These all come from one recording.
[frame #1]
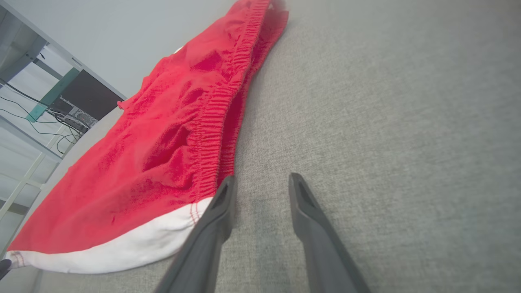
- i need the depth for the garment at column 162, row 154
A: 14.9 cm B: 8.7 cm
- A
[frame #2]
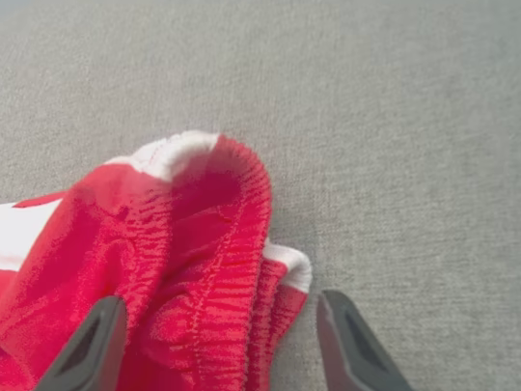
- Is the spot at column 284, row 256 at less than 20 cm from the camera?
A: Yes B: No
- A
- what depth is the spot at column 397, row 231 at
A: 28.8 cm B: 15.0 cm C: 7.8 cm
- B
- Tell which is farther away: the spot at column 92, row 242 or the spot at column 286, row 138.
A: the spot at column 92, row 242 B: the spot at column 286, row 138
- B
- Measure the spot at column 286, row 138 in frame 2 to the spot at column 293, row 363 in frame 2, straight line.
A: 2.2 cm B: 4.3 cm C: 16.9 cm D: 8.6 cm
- D
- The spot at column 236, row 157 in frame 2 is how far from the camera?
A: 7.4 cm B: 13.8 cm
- B
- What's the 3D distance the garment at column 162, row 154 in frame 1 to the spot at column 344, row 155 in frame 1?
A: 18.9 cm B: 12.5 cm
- B
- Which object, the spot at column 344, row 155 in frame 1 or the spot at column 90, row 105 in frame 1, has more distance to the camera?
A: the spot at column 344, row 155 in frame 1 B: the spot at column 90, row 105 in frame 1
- B
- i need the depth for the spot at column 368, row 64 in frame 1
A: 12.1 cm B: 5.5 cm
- A
